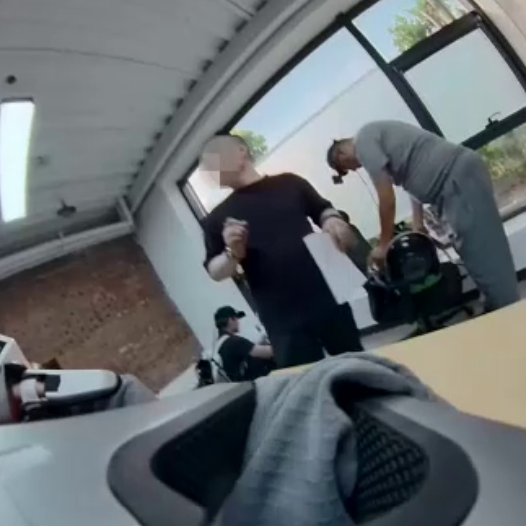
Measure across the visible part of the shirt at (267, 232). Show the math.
Physical size ≈ 61.2 cm
Edge pixels: (265, 178), (273, 333)
Size in pixels = √((273 - 265)² + (333 - 178)²) = 155 px
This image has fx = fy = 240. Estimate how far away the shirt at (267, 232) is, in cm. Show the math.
Distance = focal length · physical size / size in pixels = 240 · 61.2 / 155 = 94.8 cm
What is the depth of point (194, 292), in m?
3.027
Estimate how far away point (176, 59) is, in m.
1.470
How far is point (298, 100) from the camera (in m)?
1.972
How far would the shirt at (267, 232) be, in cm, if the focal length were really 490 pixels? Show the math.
Distance = focal length · physical size / size in pixels = 490 · 61.2 / 155 = 193.5 cm
